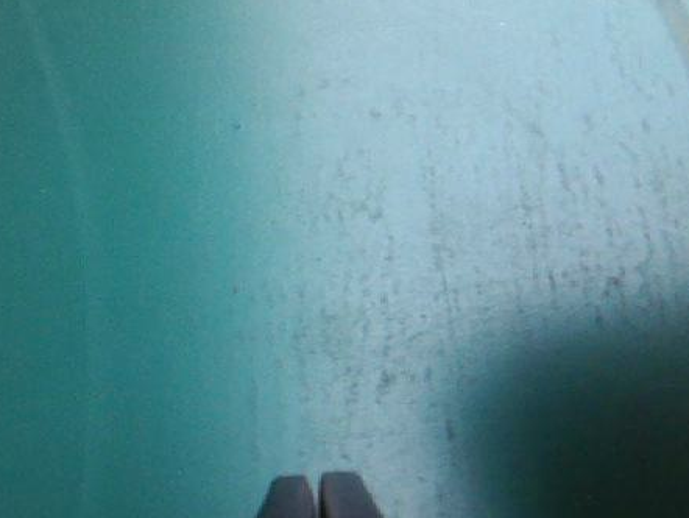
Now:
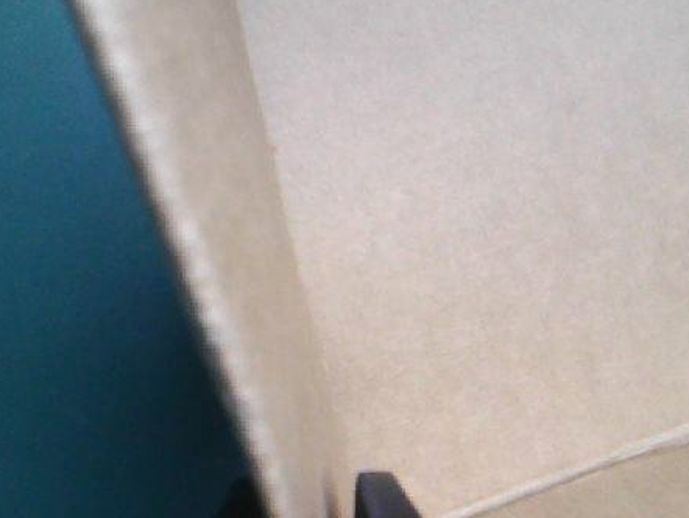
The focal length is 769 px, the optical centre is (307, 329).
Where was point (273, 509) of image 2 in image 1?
moved
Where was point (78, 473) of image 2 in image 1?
out of view
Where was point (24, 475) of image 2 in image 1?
out of view
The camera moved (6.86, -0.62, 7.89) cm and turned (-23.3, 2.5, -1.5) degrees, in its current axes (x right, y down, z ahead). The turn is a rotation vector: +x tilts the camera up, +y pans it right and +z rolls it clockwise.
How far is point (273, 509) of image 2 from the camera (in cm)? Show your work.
Match in image 1: it moved, so can't triangulate
Depth by eye ≈ 8.5 cm
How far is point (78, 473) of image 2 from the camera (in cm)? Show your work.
Match in image 1: out of view, so can't triangulate
Depth by eye ≈ 23.5 cm
